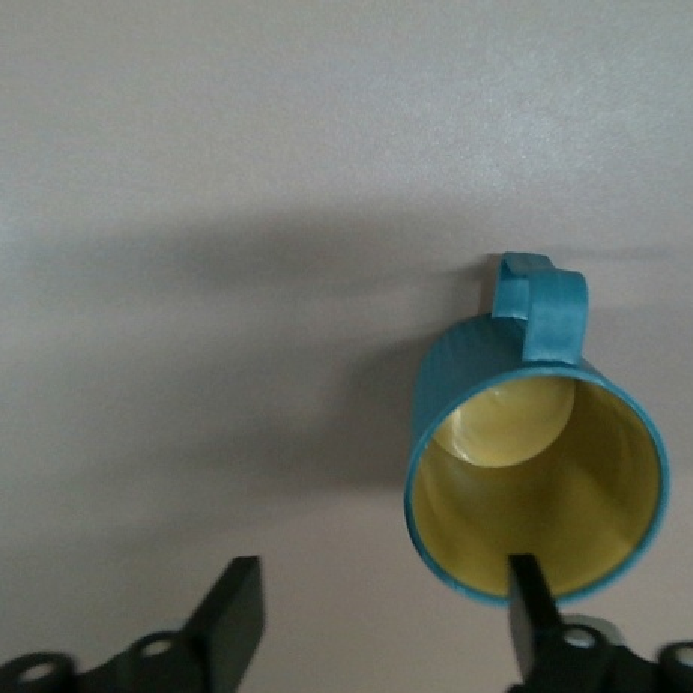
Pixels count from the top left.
Lateral offset direction of the cup handle relative to the TCP: left or right? Format: JSON Answer: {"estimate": "right"}
Distance the end effector must still advance to come level with the cup handle, in cm? Format: JSON Answer: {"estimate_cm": 1.7}
